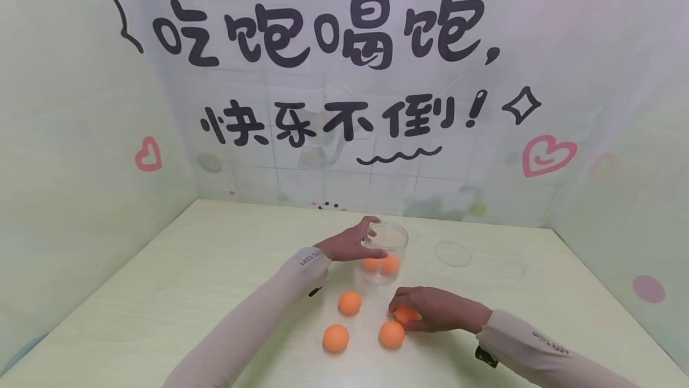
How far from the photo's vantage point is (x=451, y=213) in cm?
71.2

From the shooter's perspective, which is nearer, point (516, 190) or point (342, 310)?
point (342, 310)

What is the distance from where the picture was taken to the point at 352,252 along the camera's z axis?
43.6 centimetres

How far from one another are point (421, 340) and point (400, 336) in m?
0.039

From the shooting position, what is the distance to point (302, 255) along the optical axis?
1.257 feet

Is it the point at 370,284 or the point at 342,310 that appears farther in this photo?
the point at 370,284

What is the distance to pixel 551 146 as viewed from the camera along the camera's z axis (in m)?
0.585

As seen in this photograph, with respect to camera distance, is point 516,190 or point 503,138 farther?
point 516,190

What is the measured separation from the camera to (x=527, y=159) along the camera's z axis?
0.603 meters

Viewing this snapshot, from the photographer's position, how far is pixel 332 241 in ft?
1.484

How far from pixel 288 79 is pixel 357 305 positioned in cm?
50.1

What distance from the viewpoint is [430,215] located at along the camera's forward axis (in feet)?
2.381

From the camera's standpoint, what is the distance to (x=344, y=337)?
0.405 m

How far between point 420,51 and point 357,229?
387 millimetres

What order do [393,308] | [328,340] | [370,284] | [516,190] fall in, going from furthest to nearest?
[516,190] > [370,284] > [393,308] > [328,340]

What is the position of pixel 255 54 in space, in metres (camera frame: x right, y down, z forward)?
(-0.189, -0.292, 0.494)

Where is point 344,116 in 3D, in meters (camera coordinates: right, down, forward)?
(-0.020, -0.184, 0.568)

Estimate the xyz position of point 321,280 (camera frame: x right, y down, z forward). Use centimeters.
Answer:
(-5.0, 15.1, 39.8)

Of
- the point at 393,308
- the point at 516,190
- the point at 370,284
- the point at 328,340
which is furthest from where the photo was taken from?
the point at 516,190

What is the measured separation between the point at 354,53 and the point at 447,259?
1.710 feet

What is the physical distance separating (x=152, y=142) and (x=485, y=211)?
2.643ft

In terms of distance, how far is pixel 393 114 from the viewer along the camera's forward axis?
56.0cm

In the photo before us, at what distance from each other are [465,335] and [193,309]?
0.466 metres
